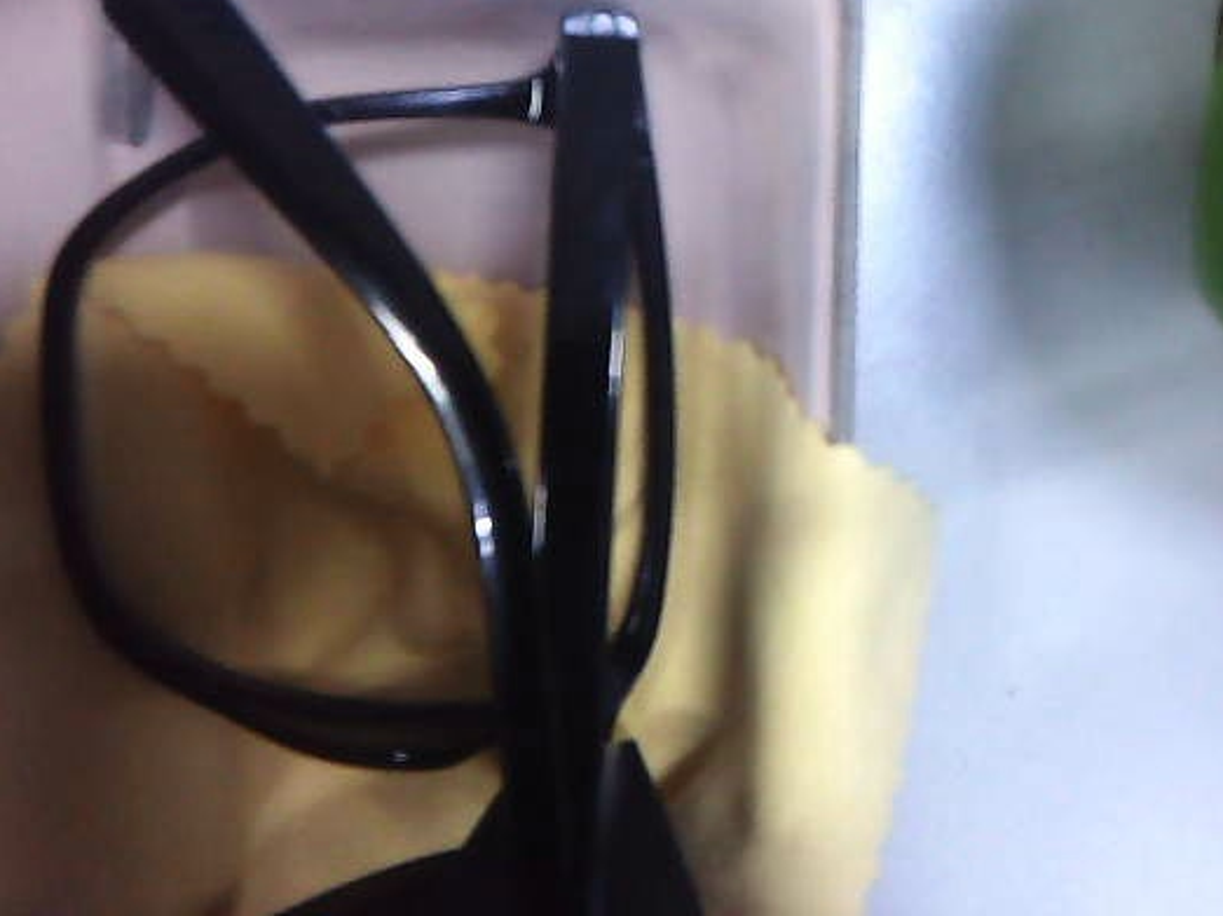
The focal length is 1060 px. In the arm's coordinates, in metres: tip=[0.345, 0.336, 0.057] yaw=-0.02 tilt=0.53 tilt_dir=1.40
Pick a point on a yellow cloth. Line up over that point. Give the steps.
Yellow cloth: pixel (832, 612)
Where the gripper would land: (581, 764)
Offset right in the picture ≈ 0.025 m
Offset up in the picture ≈ 0.010 m
Picture right, in the arm's axes = (cos(yaw), sin(yaw)) = (cos(-0.02), sin(-0.02)) = (1.000, -0.020)
Picture up, in the arm's axes = (-sin(yaw), cos(yaw)) = (0.020, 1.000)
Move = offset right · picture right + offset up · picture up = 0.025 · (1.000, -0.020) + 0.010 · (0.020, 1.000) = (0.025, 0.009) m
Target = tip + move = (0.345, 0.336) + (0.025, 0.009) = (0.370, 0.345) m
Distance to move = √(0.025² + 0.009²) = 0.027 m
Lined up already (within 0.02 m)? 0.027 ≥ 0.02, so no
